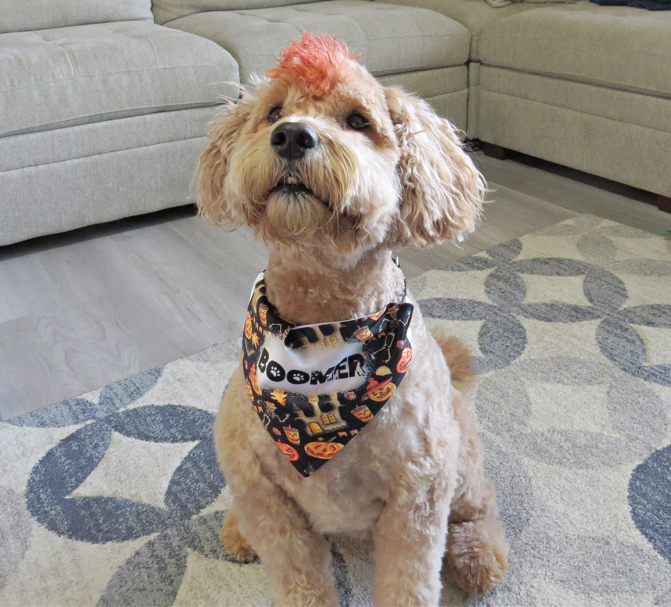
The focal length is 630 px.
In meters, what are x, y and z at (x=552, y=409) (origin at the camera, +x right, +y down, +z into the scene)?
(0.51, 0.25, 1.48)

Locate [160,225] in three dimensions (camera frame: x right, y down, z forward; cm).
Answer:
(-71, -32, 255)

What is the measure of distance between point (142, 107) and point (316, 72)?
5.34ft

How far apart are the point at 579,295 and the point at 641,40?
1.08m

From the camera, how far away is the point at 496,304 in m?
1.91

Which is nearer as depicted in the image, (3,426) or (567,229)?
(3,426)

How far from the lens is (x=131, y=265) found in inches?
87.7

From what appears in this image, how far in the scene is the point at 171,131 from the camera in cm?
238

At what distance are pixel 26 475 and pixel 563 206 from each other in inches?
85.3

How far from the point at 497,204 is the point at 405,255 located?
0.63m

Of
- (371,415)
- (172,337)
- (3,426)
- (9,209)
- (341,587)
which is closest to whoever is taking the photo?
(371,415)

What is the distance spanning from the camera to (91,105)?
7.19ft

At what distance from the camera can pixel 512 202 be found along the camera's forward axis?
2.64m

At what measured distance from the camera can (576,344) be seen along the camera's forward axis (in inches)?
67.4

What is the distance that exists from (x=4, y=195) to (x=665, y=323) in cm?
215

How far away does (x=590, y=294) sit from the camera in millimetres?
1945

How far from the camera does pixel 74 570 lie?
113 centimetres

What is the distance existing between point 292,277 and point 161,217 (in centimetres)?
186

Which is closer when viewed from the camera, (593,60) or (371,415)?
(371,415)

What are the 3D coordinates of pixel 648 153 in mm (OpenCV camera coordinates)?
(1204, -577, 2422)

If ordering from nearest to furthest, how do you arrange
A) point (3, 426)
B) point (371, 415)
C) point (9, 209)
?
point (371, 415) → point (3, 426) → point (9, 209)

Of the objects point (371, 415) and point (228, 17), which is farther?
point (228, 17)

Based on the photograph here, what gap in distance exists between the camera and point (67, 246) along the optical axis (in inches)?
93.9
